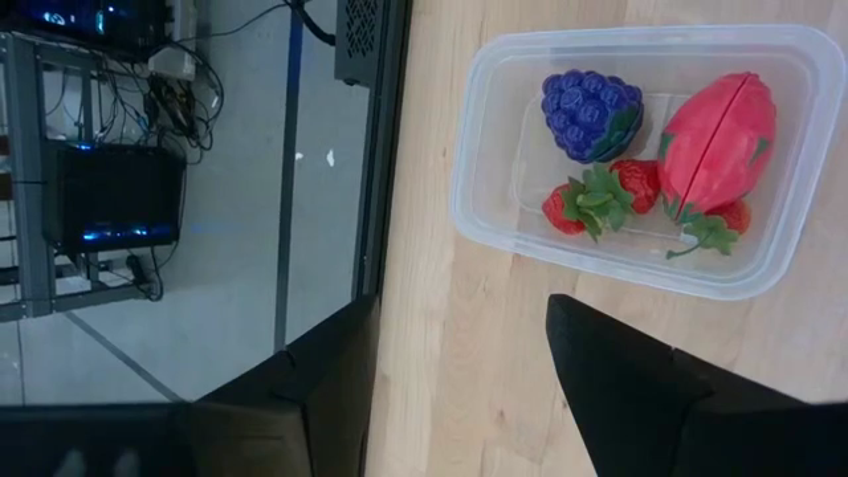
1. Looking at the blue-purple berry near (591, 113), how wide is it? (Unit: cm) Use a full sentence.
To grasp the blue-purple berry near (591, 113), the gripper must open about 5.0 centimeters.
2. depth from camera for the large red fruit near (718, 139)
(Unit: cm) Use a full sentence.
The distance from the camera to the large red fruit near (718, 139) is 19.6 centimeters.
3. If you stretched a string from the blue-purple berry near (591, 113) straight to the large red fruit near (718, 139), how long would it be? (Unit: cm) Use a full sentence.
The straight-line distance between the blue-purple berry near (591, 113) and the large red fruit near (718, 139) is 5.9 centimeters.
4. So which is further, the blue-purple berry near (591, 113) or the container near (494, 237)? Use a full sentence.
Checking the blue-purple berry near (591, 113) against the container near (494, 237), the farther from the camera turns out to be the container.
